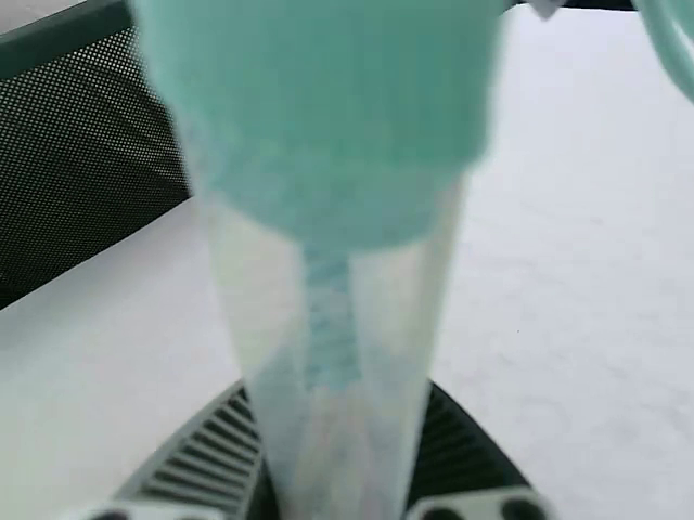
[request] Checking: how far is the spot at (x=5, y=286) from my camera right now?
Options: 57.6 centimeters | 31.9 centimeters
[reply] 57.6 centimeters
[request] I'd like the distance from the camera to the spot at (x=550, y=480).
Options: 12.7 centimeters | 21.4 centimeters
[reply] 21.4 centimeters
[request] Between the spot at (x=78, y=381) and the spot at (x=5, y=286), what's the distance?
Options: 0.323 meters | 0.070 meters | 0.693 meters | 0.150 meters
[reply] 0.323 meters
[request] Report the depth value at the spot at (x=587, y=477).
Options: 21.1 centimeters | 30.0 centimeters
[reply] 21.1 centimeters
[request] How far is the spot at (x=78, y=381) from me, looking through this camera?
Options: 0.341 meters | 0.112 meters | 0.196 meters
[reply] 0.341 meters
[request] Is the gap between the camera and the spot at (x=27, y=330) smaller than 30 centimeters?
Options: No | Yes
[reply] No
